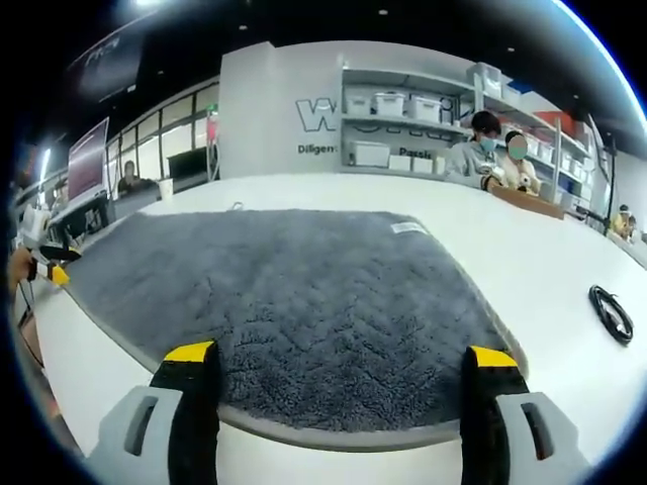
From where the picture was taken, the surface at [181, 329] is about 5 in away.
The vector from the surface at [345, 213] to the surface at [285, 348] has a length of 11 in.
Between the surface at [285, 348] and the surface at [345, 213], the nearer to the camera turns out to be the surface at [285, 348].
Measured from the camera, the closer of the surface at [217, 177] and the surface at [293, 215] is the surface at [293, 215].
Along the camera's viewing axis, the surface at [488, 328] is 5 in out.
The Euclidean distance from the surface at [409, 329] to the surface at [217, 177] measures 121 in.
